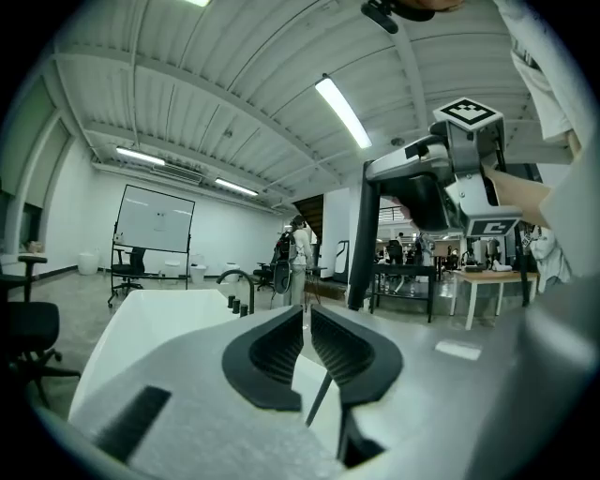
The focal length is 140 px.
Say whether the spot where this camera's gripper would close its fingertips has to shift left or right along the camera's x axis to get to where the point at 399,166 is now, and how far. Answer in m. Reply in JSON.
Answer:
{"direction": "right", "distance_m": 0.107}

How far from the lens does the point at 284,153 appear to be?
8.452 ft

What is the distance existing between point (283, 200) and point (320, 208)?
49.33 inches

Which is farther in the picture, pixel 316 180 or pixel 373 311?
pixel 316 180

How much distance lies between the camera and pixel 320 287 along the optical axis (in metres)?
3.25

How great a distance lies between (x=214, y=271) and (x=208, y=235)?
1.10 meters

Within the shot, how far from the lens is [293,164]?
2.96 meters

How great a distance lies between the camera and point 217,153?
2457 mm

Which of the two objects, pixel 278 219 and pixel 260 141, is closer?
pixel 260 141

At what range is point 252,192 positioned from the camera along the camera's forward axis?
365.7 cm

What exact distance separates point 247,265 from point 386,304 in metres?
4.30

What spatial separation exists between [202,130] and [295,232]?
2.46m

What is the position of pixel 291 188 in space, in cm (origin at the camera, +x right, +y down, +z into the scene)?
(-43.1, -149.5, 415.7)

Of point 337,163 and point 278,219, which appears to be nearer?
point 337,163

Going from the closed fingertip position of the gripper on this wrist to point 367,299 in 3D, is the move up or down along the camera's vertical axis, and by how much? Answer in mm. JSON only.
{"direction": "down", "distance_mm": 1062}

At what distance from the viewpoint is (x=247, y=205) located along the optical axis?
181.93 inches

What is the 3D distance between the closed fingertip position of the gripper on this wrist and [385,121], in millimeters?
2582

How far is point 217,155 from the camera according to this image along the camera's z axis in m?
2.51

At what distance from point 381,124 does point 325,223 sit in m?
2.54

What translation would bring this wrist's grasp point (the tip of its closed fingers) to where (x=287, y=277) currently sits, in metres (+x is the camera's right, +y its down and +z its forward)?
(-0.258, 0.495, 1.817)

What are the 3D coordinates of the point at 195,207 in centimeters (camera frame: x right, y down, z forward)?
(-321.0, -88.7, 348.7)

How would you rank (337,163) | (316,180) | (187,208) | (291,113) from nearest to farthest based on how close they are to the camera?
1. (291,113)
2. (187,208)
3. (337,163)
4. (316,180)

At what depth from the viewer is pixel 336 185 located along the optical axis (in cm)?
332.4

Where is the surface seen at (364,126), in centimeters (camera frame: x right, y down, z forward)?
(89.9, -171.1, 173.7)

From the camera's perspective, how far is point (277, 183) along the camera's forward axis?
3831 mm

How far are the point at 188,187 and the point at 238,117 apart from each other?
8.497 ft

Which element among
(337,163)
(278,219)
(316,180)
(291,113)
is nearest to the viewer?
(291,113)
